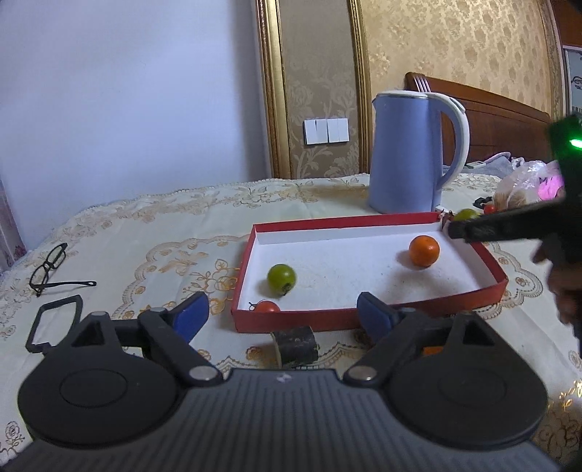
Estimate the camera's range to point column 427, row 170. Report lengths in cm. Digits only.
42.4
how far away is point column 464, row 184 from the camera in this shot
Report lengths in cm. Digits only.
61.1
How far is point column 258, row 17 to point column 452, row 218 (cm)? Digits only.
84.6
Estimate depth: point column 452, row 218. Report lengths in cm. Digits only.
37.7
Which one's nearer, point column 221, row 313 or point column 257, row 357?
point column 257, row 357
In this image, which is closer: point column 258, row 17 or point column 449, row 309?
point column 449, row 309
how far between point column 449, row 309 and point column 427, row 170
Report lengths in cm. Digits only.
27.7
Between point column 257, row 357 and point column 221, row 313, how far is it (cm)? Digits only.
7.7
